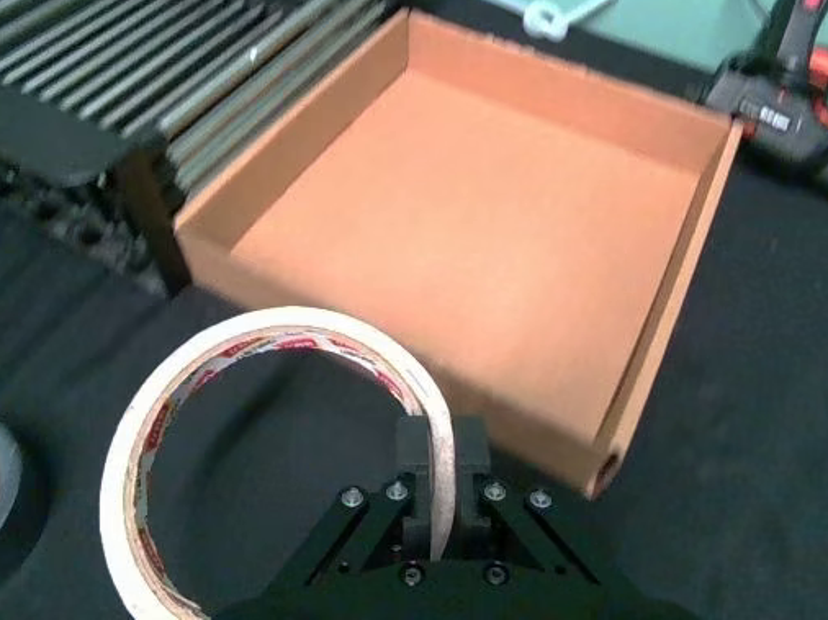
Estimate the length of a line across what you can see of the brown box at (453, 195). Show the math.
Physical size ≈ 20.1 cm
Opposite edges: (293, 108), (675, 316)
Size in the image = sqrt((675 - 293)^2 + (316 - 108)^2) = 435 px
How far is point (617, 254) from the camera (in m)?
0.32
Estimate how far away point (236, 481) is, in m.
0.24
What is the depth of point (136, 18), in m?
0.42
